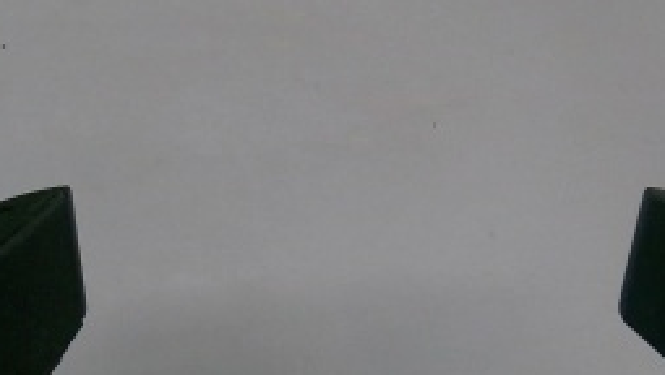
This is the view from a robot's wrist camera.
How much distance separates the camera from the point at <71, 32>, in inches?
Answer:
roughly 10.5 inches
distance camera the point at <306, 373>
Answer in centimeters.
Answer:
roughly 17.7 centimeters
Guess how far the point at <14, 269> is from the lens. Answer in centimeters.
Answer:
roughly 7.2 centimeters
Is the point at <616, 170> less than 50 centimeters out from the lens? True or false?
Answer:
true
